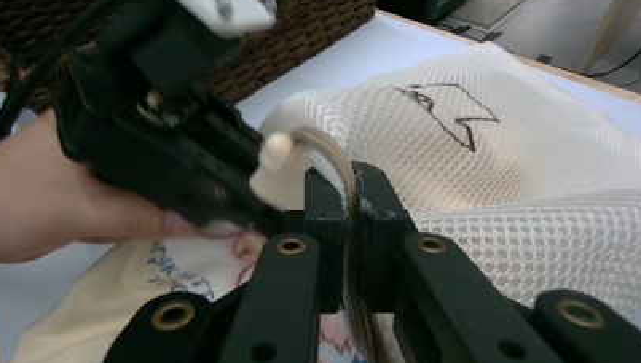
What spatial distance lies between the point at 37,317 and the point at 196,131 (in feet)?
0.680

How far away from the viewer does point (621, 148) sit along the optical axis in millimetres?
239

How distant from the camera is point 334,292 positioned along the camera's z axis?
83mm

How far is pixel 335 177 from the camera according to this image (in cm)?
10.2

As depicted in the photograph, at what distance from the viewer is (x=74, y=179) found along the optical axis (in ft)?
0.495

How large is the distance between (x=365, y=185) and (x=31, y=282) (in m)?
0.309

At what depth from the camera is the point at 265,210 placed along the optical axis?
163 millimetres

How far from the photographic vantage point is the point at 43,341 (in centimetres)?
22.6

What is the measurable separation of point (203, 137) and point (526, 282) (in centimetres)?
15.5

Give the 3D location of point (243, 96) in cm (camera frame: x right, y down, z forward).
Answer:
(-8.3, -9.2, 37.3)

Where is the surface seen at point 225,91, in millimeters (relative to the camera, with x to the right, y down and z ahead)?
(-97, -92, 353)

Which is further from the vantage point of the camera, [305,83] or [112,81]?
[305,83]

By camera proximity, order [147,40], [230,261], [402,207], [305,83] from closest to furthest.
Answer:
[402,207] → [147,40] → [230,261] → [305,83]

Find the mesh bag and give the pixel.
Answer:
(501, 150)

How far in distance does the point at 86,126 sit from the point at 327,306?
111 mm

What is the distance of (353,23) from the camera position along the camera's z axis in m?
0.429

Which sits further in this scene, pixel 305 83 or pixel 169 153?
pixel 305 83

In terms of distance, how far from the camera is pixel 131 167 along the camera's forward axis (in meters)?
0.137
